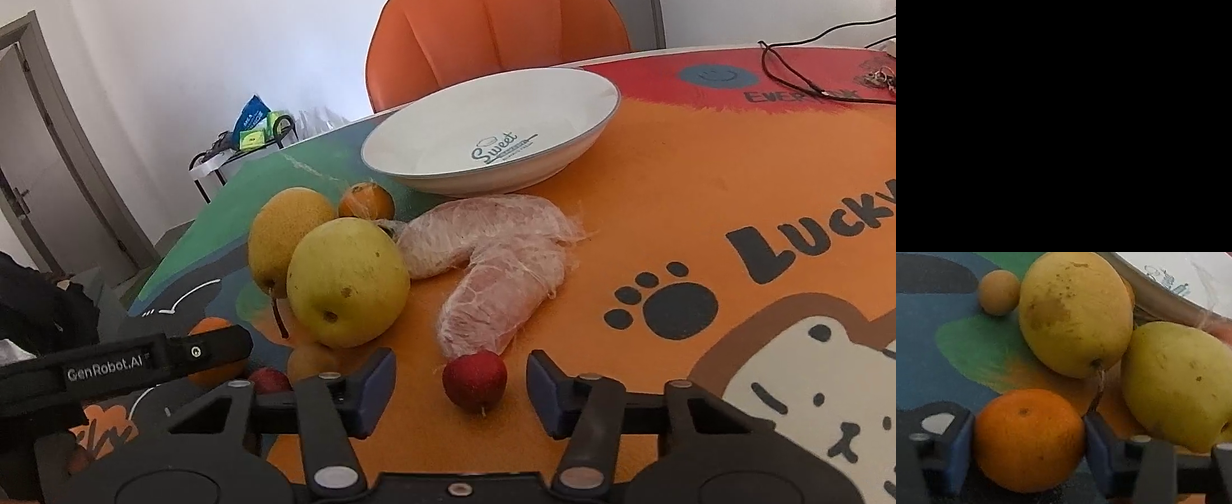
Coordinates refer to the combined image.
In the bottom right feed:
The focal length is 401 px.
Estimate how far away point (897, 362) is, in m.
0.186
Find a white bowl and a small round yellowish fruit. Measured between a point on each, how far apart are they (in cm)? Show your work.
White bowl: pixel (1175, 261), depth ≈ 39.5 cm
Small round yellowish fruit: pixel (999, 293), depth ≈ 23.1 cm
Offset in the image plane ≈ 17.6 cm
Depth offset = 39.5 - 23.1 = 16.4 cm
Straight-line distance = sqrt(offset in the image plane^2 + depth offset^2) = sqrt(17.6^2 + 16.4^2) = 24.1 cm
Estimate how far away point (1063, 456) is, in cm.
13.2
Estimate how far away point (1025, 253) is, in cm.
31.7
